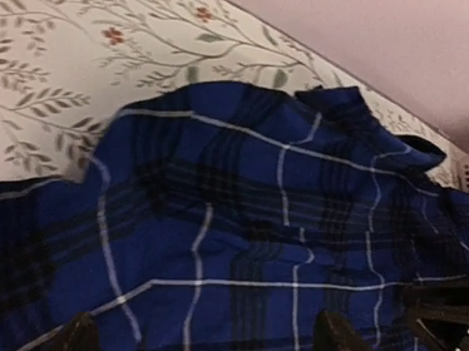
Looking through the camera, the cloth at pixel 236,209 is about 11.8 in away.
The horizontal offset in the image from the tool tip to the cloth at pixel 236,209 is 0.8 in to the right.
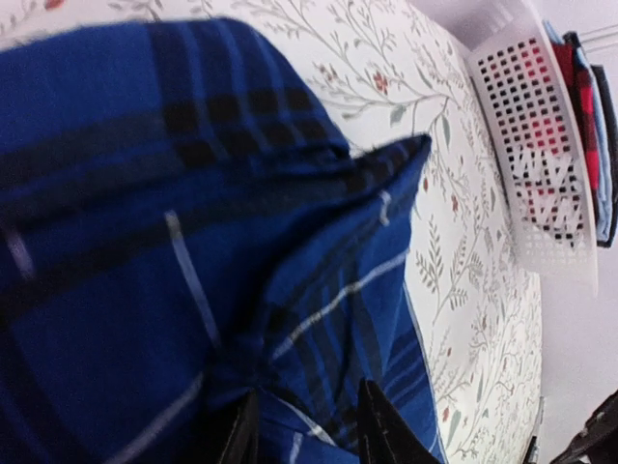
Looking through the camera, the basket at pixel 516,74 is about 10.7 in away.
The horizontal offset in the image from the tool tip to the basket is 8.6 in to the right.
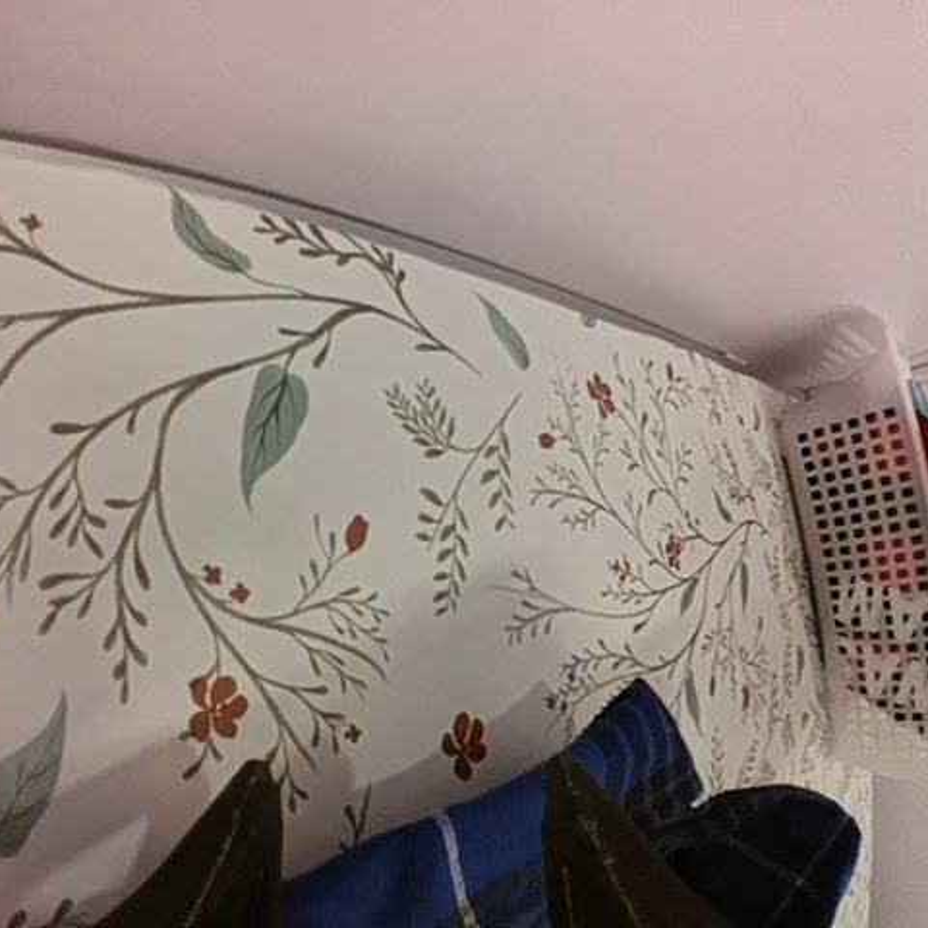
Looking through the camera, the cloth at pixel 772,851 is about 6.3 in away.
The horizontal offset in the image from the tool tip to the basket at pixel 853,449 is 11.4 in to the right.
